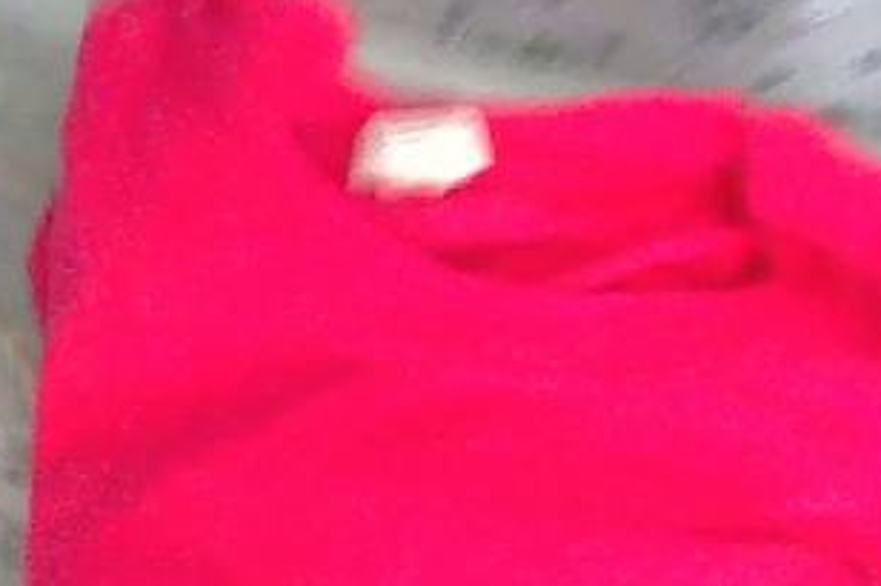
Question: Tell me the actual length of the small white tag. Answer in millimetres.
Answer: In the real world, the longest dimension of the small white tag is about 33 mm.

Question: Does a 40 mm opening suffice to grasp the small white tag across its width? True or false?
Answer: true

